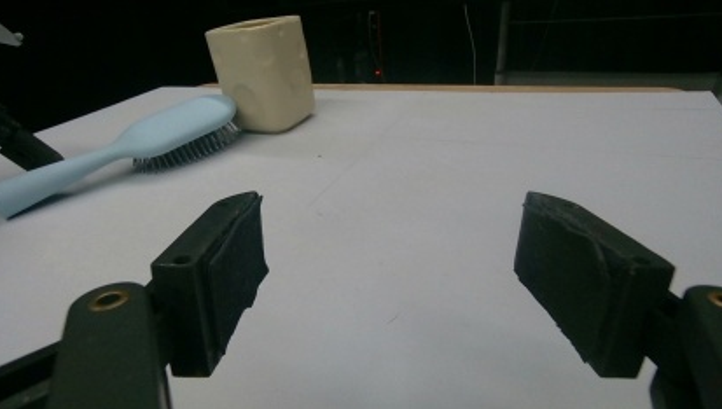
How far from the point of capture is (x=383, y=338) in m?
0.173

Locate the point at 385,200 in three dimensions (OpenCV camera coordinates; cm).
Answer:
(1.8, -0.3, 27.4)

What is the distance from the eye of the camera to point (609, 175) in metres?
0.267

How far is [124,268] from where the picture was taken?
0.785 feet

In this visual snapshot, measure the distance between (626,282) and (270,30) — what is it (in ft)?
1.221

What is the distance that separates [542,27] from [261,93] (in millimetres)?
1426

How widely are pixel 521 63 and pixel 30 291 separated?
167.7 centimetres

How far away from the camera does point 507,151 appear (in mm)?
318

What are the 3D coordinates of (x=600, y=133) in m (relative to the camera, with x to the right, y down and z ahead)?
(0.205, -0.061, 0.324)

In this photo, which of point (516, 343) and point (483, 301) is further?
point (483, 301)

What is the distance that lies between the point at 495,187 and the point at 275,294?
0.551ft

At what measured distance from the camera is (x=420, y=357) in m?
0.162

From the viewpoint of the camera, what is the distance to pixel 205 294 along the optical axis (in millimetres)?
70

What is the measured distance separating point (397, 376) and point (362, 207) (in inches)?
5.28

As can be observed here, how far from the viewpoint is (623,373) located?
0.074 metres

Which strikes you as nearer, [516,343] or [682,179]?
[516,343]

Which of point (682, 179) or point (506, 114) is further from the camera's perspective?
point (506, 114)

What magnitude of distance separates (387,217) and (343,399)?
0.420 feet

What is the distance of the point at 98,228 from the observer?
288 millimetres

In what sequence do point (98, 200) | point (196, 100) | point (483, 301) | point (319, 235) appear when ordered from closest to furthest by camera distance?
point (483, 301)
point (319, 235)
point (98, 200)
point (196, 100)

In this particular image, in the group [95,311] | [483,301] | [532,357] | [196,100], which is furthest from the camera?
[196,100]

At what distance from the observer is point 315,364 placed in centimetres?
16.5

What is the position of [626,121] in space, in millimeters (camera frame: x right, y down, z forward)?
(239, -75, 340)
